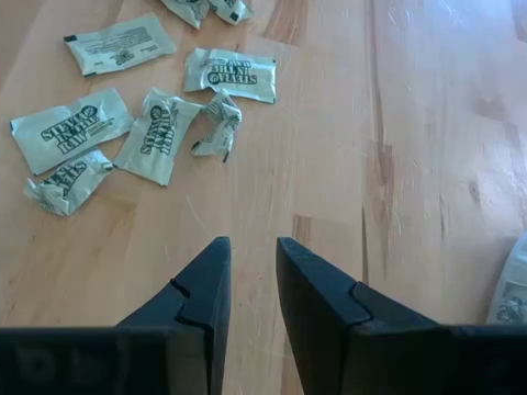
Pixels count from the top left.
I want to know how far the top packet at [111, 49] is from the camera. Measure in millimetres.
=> Approx. 221 mm
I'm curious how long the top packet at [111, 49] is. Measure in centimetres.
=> Approx. 5.9 cm
